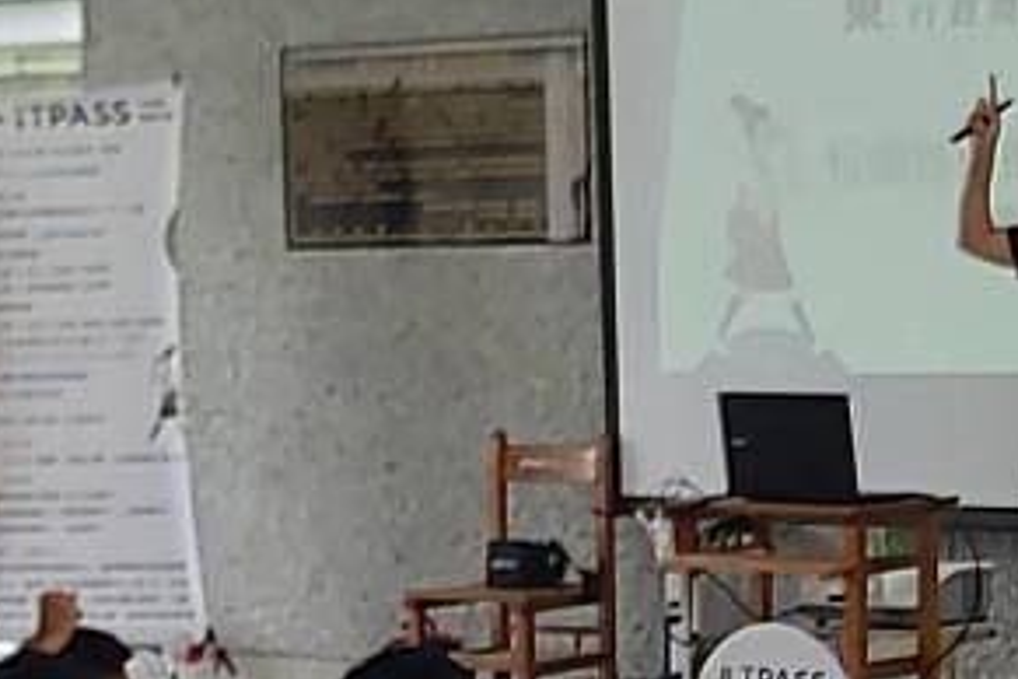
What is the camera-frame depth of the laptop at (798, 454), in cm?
715.6
